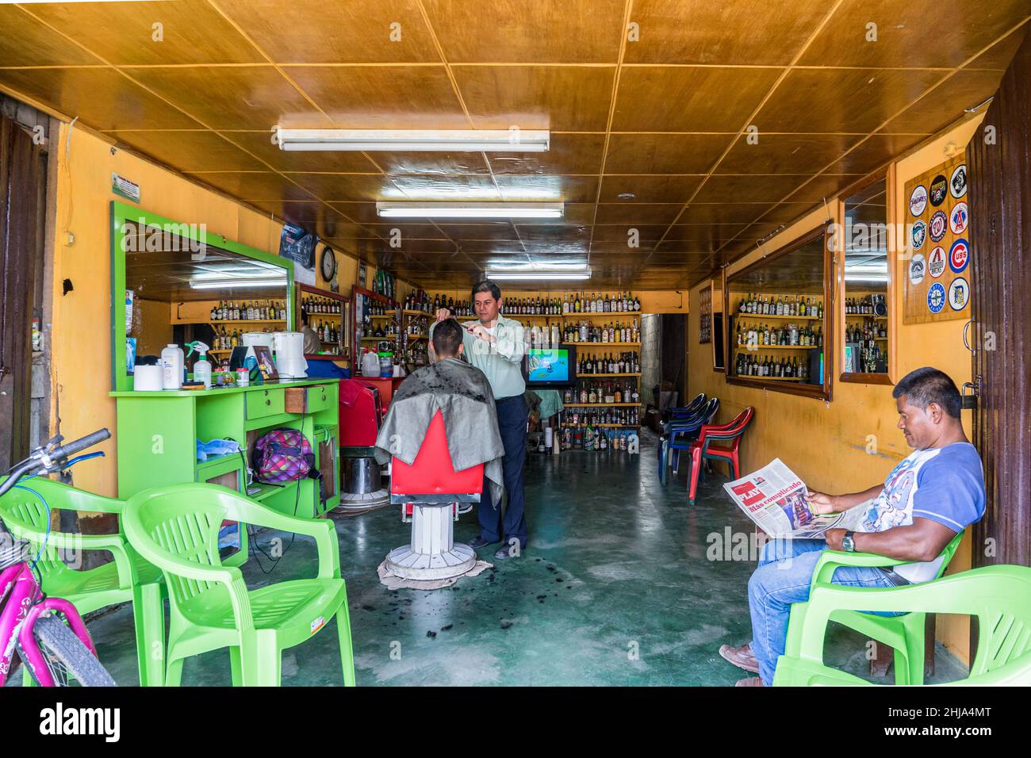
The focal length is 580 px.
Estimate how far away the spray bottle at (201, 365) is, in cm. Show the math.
Opposite edges: (201, 341), (205, 388)
Physical size: about 27.9 cm
Apparent size = sqrt((205 - 201)^2 + (388 - 341)^2) = 47 px
Distance = focal length * physical size / apparent size = 580 * 27.9 / 47 = 344.3 cm
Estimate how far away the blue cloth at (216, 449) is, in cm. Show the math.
Opposite edges: (196, 451), (242, 448)
Physical size: about 26.1 cm
Apparent size = sqrt((242 - 196)^2 + (451 - 448)^2) = 46 px
Distance = focal length * physical size / apparent size = 580 * 26.1 / 46 = 329.1 cm
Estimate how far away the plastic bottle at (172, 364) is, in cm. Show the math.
Opposite edges: (171, 343), (172, 390)
Physical size: about 25.3 cm
Apparent size = sqrt((172 - 171)^2 + (390 - 343)^2) = 47 px
Distance = focal length * physical size / apparent size = 580 * 25.3 / 47 = 312.2 cm
